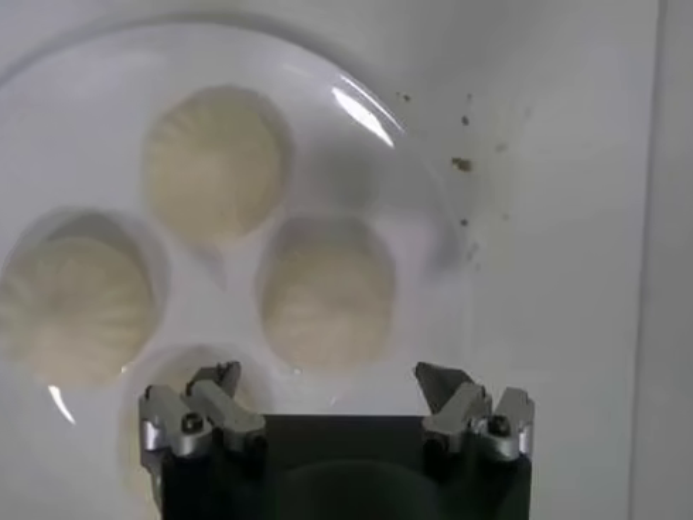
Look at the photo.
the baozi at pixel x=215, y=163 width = 9.4 centimetres
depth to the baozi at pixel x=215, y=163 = 27.6 centimetres
